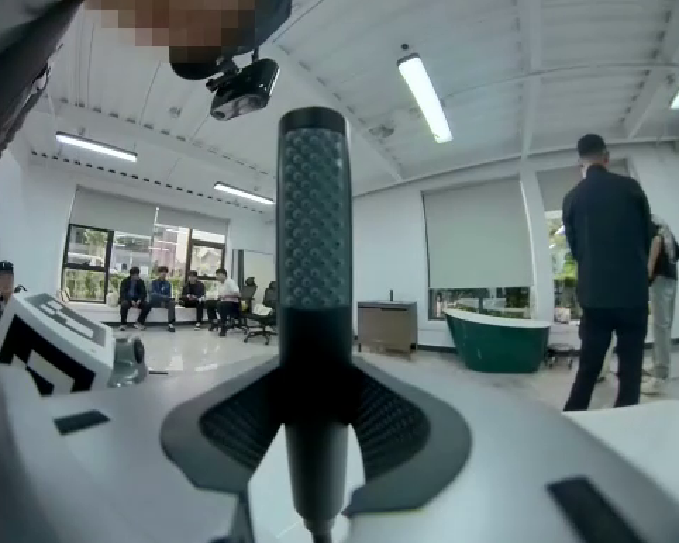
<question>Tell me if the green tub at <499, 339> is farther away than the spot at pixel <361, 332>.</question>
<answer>No.</answer>
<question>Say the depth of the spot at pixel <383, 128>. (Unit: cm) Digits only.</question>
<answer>182.0</answer>
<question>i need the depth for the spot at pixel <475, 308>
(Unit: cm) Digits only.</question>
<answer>285.1</answer>
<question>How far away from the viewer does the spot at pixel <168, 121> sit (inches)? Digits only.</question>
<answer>66.0</answer>
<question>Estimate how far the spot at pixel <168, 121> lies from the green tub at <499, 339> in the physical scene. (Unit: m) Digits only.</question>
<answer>4.479</answer>
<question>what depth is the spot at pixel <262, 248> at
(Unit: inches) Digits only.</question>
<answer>198.2</answer>
